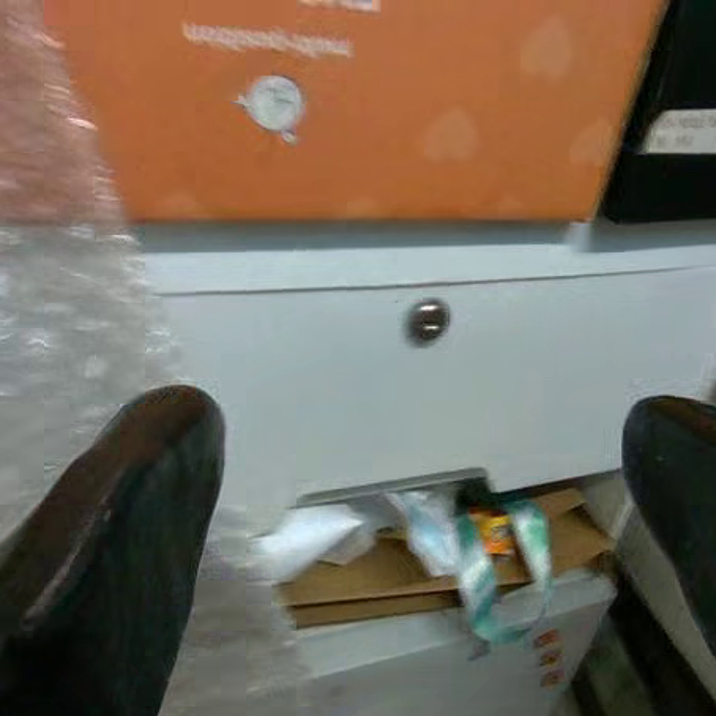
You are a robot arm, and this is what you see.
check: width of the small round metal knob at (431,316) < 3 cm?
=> yes
